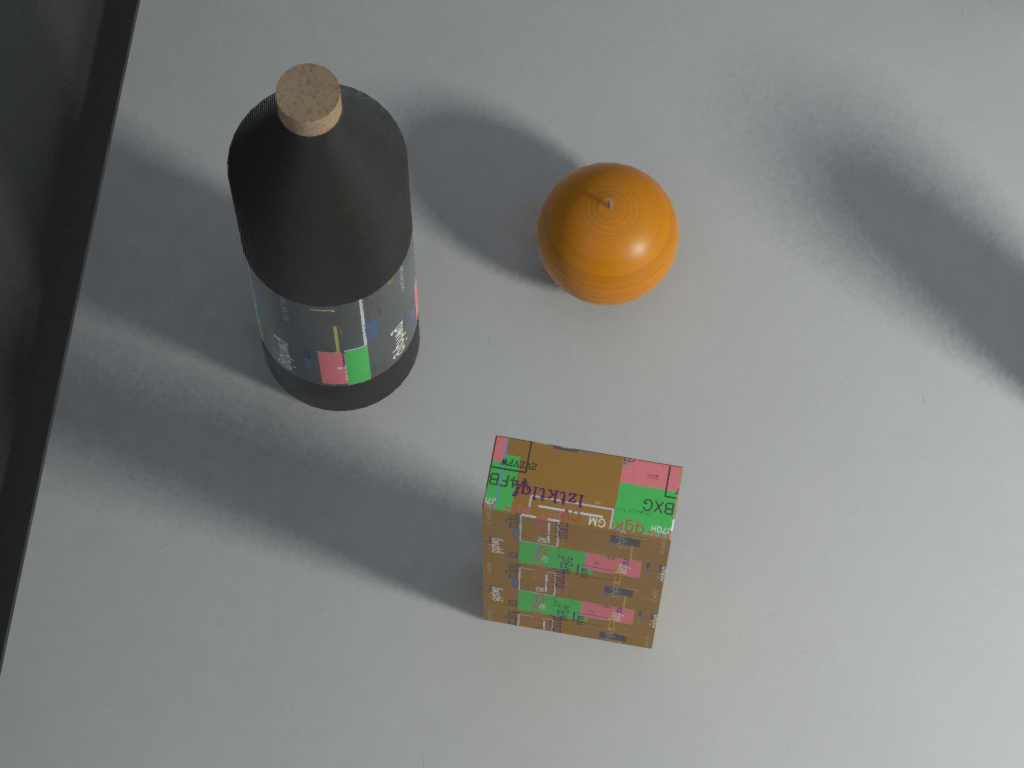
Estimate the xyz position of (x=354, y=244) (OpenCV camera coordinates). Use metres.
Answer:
(-0.076, -0.068, 1.446)

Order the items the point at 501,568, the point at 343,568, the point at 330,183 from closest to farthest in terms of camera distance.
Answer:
the point at 330,183 < the point at 501,568 < the point at 343,568

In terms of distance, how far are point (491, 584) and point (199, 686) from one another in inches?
6.90

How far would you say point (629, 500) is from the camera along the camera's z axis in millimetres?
1434

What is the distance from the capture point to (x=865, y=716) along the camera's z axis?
159.7cm

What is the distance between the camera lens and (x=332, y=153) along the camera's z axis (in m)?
1.404

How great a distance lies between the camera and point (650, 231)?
162.3 centimetres

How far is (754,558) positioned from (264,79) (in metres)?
0.399

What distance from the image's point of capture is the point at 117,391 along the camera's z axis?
1.660 metres

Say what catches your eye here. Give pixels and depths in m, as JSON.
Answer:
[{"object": "box", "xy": [576, 540], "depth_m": 1.453}]

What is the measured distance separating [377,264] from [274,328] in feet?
0.352

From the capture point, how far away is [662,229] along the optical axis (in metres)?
1.629

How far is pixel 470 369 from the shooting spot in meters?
1.665

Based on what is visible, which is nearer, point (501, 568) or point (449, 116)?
point (501, 568)

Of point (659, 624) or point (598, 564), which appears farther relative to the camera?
point (659, 624)

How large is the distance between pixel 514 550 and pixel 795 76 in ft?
1.286

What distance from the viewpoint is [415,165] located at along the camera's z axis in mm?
1709

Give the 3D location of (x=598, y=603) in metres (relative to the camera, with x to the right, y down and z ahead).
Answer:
(0.045, 0.114, 1.546)
